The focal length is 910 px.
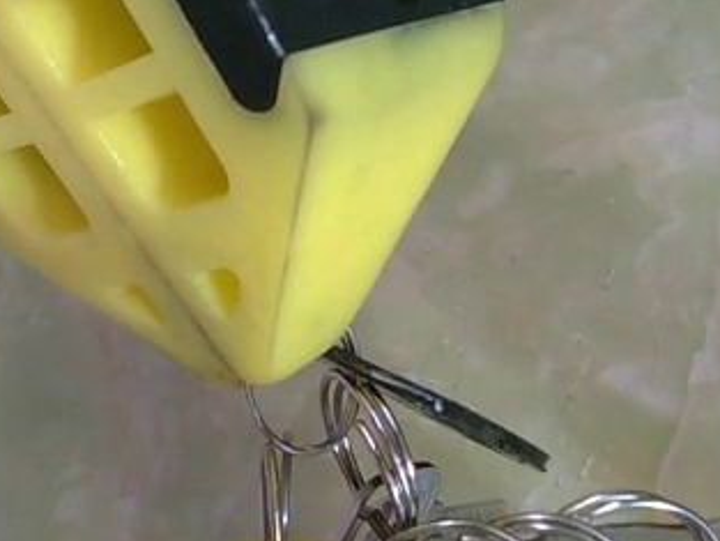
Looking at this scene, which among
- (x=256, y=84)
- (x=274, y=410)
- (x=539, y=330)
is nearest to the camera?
(x=256, y=84)

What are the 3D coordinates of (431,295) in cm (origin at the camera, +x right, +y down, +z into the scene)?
(2.4, 0.9, 31.8)

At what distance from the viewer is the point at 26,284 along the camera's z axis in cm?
39.9

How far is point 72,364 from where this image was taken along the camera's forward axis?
364 millimetres

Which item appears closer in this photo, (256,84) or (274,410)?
(256,84)

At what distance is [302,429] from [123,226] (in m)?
0.24

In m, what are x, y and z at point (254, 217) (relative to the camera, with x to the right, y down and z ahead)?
(-0.008, -0.004, 0.071)

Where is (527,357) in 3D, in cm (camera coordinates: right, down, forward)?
(5.2, 2.7, 29.3)

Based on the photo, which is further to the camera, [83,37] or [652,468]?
[652,468]

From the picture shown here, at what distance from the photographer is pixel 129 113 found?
7.2 centimetres

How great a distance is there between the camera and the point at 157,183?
7.5 centimetres

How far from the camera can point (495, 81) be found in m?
0.35

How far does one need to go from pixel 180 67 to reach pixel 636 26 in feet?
1.02

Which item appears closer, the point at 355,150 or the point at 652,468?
the point at 355,150

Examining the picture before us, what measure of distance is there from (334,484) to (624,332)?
10.2cm

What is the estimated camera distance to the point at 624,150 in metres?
0.32

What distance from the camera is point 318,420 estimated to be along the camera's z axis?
309mm

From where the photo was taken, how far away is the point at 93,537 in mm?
319

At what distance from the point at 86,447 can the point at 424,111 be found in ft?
0.98

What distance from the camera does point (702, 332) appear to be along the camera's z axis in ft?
0.91

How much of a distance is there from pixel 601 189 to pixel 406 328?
0.08 meters

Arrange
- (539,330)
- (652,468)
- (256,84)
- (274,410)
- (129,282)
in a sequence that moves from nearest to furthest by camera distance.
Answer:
1. (256,84)
2. (129,282)
3. (652,468)
4. (539,330)
5. (274,410)
